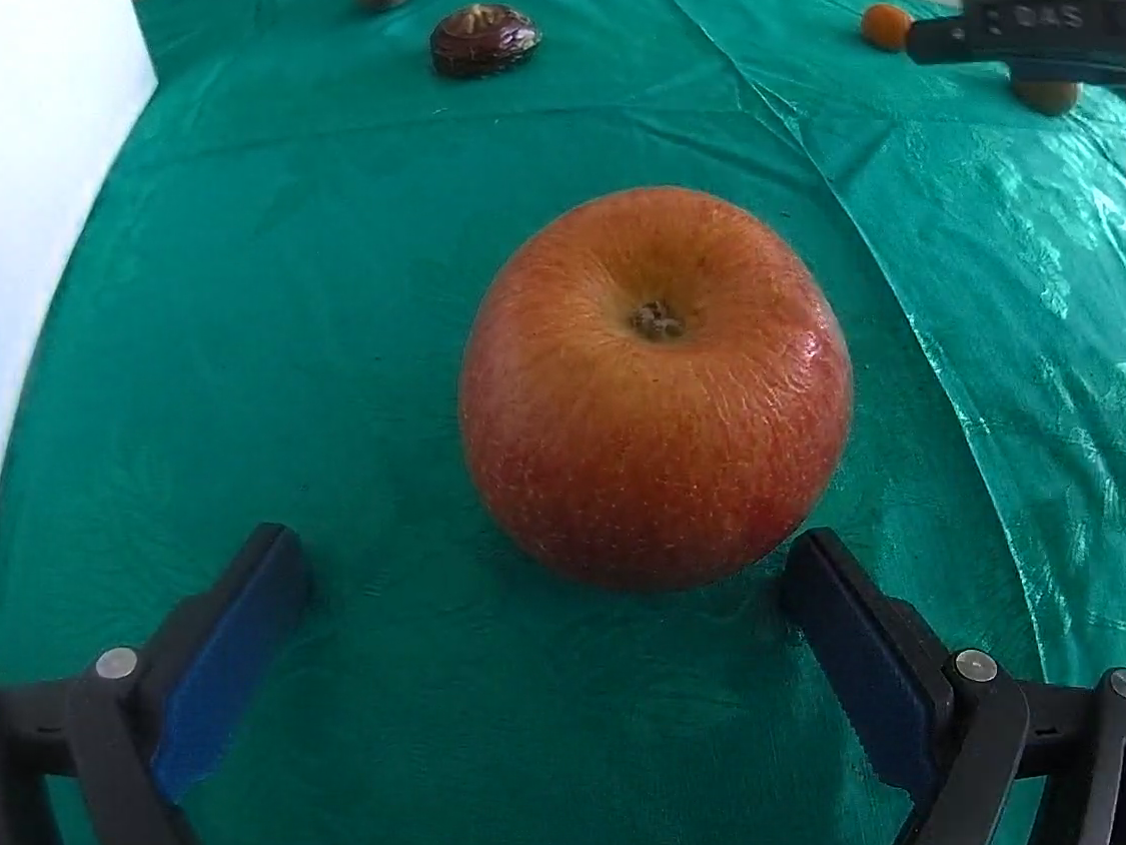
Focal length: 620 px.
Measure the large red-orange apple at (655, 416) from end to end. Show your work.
Physical size ≈ 6.1 cm
Edge pixels: (655, 187), (655, 589)
Apparent size = 589 - 187 = 402 px
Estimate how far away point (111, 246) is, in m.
0.175
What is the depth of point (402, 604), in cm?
11.0
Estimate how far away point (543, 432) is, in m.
0.079
